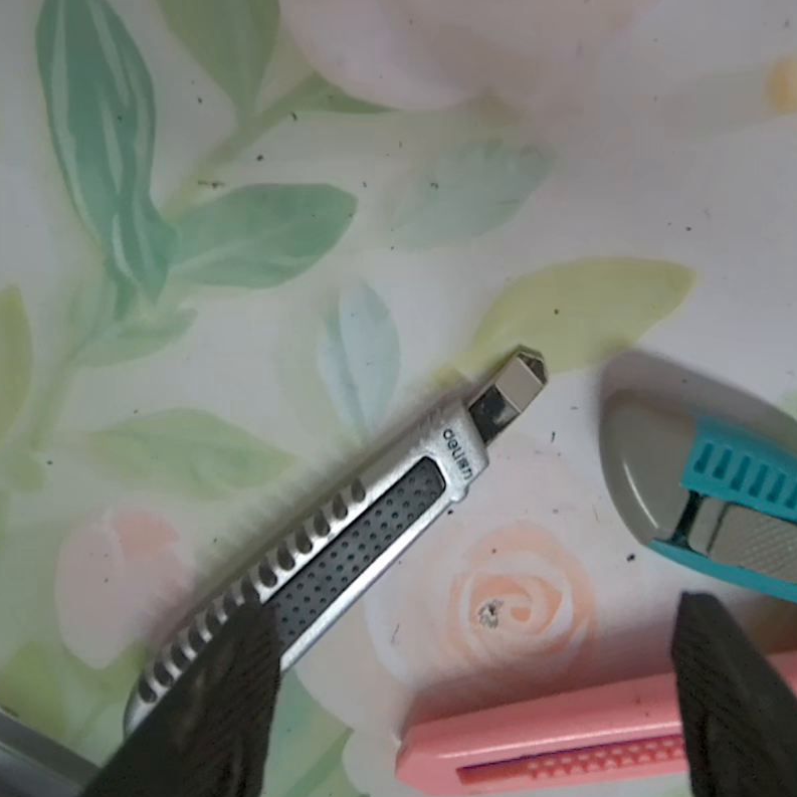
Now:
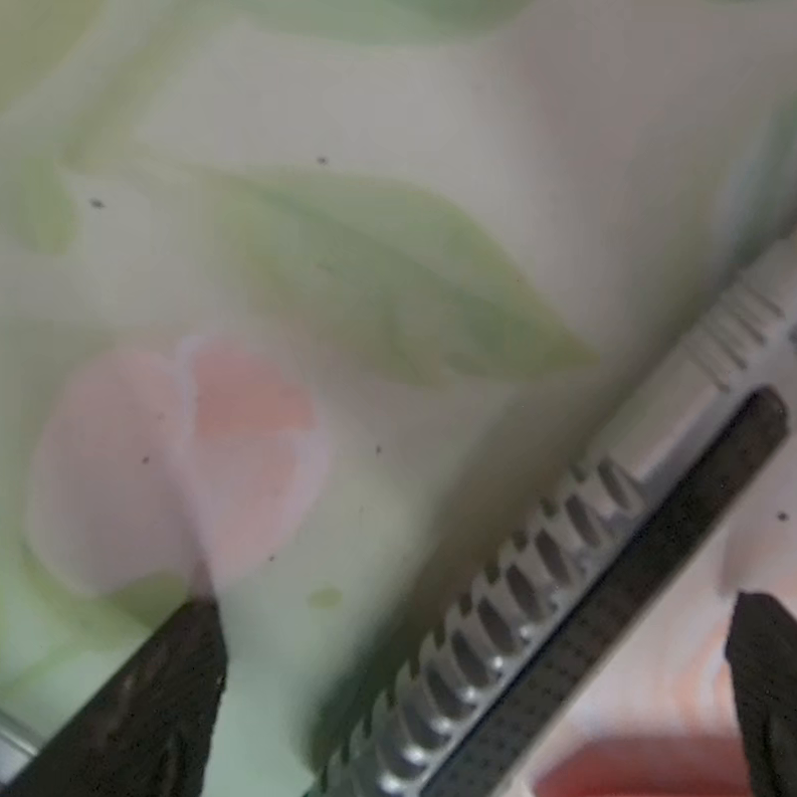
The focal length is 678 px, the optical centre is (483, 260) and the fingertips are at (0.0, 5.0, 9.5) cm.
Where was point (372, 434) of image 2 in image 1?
[208, 533]
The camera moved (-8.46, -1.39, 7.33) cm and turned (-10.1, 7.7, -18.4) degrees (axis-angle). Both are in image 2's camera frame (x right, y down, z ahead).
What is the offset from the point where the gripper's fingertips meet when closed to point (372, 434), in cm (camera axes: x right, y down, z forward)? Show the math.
Same point in image 1: (208, 533)
Lens distortion: small
Without the rotation = (208, 533) rotated by (10.1, -7.7, 18.4) degrees = (54, 302)
Parallax in x = 54 - 372 = -318 px
Pixels from centre = 54 - 483 = -429 px
Depth = (focal length * move right - pixels from centre * move ahead) / parallax = (678 * (-8.46) - (-429) * 7.33) / (-318) = (-5735.88 - (-3144.57)) / (-318) = -2591.31 / (-318) = 8.1 cm
Right of the camera = (x - centre x) * depth / focal length = (372 - 483) * 8.1 / 678 = -1.3 cm
Down from the camera = (y - centre y) * depth / focal length = (434 - 260) * 8.1 / 678 = 2.1 cm
From the fingertips = (right, down, depth) - fingertips = (-1.3, 2.1, 8.1) - (0.0, 5.0, 9.5) = (-1.3, -2.9, -1.4) cm
Would the fingertips close on that exact spot? no
